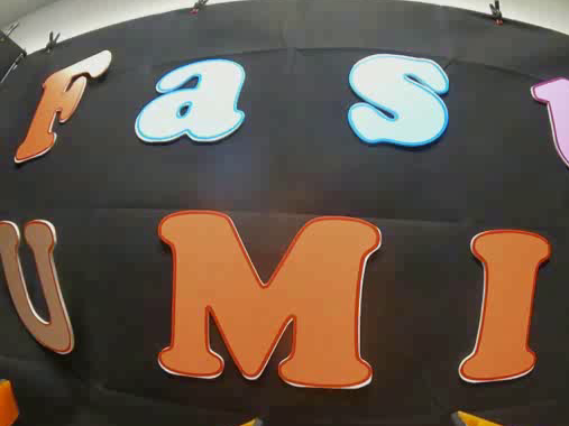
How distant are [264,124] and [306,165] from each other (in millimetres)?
133

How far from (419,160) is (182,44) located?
629mm

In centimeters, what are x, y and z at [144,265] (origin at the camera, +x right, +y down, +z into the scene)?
(-24.8, 9.5, 59.4)

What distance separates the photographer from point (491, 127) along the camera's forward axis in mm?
617

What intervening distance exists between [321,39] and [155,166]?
19.43 inches

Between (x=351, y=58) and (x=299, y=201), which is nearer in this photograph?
(x=299, y=201)

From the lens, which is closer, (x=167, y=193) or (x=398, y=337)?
(x=398, y=337)

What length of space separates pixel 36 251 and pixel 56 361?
0.268 meters

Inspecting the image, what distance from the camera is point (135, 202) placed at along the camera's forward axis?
632 mm

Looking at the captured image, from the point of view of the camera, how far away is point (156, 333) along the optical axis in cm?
56.8

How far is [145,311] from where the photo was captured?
0.577 meters

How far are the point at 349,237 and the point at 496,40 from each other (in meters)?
0.732

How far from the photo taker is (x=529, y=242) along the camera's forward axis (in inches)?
20.71

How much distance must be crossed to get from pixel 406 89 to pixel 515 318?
1.786 ft

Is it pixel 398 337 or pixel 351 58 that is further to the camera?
pixel 351 58

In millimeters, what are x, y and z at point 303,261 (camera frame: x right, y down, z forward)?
(29, 85, 552)

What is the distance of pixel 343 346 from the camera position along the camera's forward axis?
0.522 metres

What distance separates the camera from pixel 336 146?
2.065 feet

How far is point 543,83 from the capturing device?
656 millimetres

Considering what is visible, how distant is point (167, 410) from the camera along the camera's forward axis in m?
0.550

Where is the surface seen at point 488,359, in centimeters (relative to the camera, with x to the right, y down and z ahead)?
(34.0, 27.5, 48.9)
